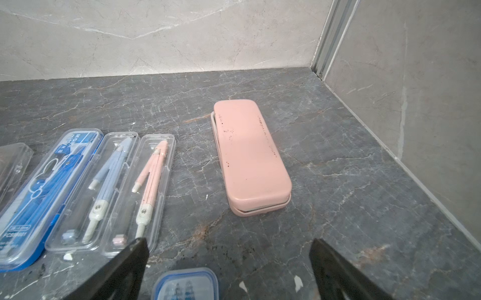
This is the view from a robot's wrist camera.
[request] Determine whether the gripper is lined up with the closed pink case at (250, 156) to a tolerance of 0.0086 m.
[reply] No.
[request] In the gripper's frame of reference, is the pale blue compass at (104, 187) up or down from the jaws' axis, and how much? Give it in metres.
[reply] Move the gripper 0.033 m down.
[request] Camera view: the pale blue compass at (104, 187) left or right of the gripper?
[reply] Should be left.
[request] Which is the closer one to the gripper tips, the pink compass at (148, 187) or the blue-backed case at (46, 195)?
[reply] Go with the pink compass.
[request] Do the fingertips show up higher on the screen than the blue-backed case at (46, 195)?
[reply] No.
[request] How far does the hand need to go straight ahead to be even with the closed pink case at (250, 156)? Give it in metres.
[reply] Around 0.113 m forward.
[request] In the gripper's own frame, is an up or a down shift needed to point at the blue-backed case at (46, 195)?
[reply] It's down.
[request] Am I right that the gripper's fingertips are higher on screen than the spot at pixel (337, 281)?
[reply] Yes.
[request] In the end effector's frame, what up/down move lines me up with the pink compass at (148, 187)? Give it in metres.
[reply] Go 0.034 m down.
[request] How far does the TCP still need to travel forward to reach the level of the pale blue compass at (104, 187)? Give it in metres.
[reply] 0.090 m forward.
